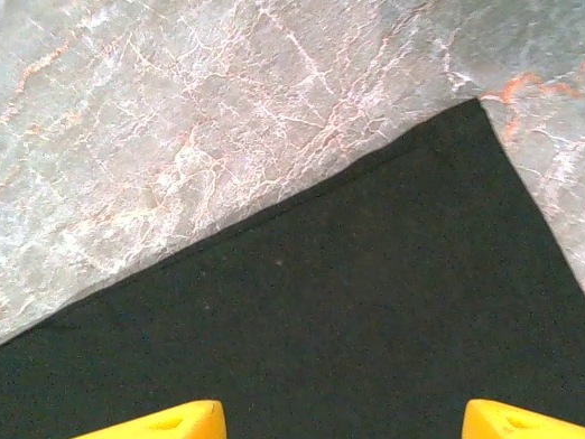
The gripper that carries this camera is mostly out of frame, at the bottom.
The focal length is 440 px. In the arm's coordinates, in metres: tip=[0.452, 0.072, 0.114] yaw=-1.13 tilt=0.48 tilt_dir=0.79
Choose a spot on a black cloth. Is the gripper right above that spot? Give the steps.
Black cloth: pixel (408, 290)
Where the gripper would land: (381, 338)
Offset right in the picture ~ 0.012 m
Offset up in the picture ~ 0.020 m
Picture right, in the arm's axes = (cos(yaw), sin(yaw)) = (cos(-1.13), sin(-1.13)) = (0.427, -0.904)
Picture up, in the arm's axes = (-sin(yaw), cos(yaw)) = (0.904, 0.427)
Move = offset right * picture right + offset up * picture up = 0.012 * (0.427, -0.904) + 0.020 * (0.904, 0.427) = (0.023, -0.002) m
Target = tip + move = (0.452, 0.072) + (0.023, -0.002) = (0.475, 0.070) m
Distance to move = sqrt(0.023**2 + (-0.002)**2) = 0.023 m
Lined up (within 0.02 m)? 0.023 >= 0.02, so no
